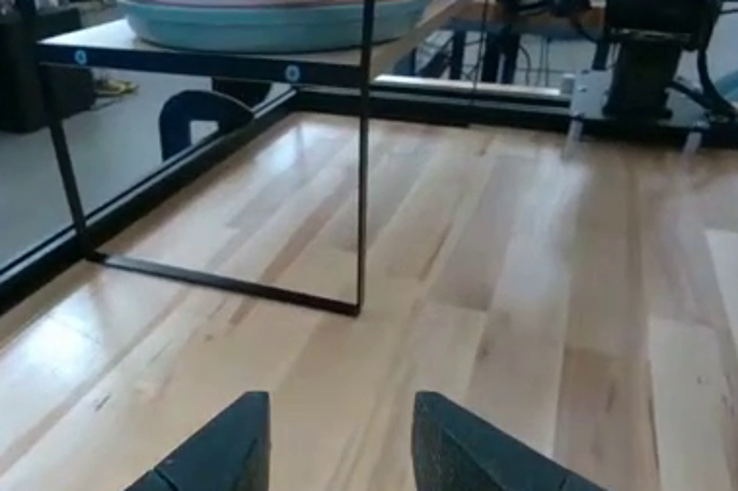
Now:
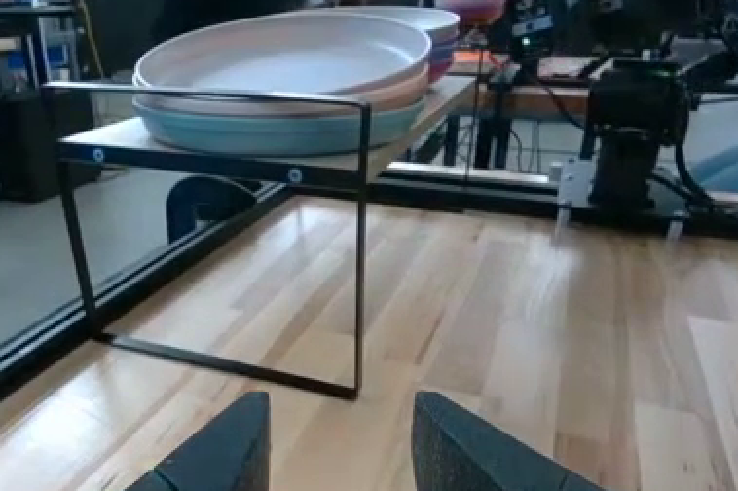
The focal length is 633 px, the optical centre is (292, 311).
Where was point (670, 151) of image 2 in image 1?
[693, 56]
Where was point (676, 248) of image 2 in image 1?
[693, 160]
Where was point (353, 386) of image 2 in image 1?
[355, 302]
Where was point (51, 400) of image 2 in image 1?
[43, 321]
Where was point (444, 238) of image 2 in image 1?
[450, 153]
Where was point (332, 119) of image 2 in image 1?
[332, 9]
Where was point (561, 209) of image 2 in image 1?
[574, 121]
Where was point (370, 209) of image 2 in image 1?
[373, 123]
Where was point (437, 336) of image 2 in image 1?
[442, 252]
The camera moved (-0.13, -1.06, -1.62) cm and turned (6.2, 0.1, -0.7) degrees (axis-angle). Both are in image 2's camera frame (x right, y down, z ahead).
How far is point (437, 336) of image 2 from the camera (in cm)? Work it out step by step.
Same point in image 1: (442, 252)
Lens distortion: small
Corrected for the turn = (442, 252) rotated by (-6.2, -0.1, 0.7) degrees = (441, 322)
Parallax in y = 322 - 336 = -14 px
Pixels from centre = 322 - 311 = 11 px
Depth = (focal length * move down - pixels from centre * move ahead) / parallax = (633 * (-1.06) - 11 * (-1.62)) / (-14) = (-670.98 - (-17.82)) / (-14) = -653.16 / (-14) = 46.7 cm
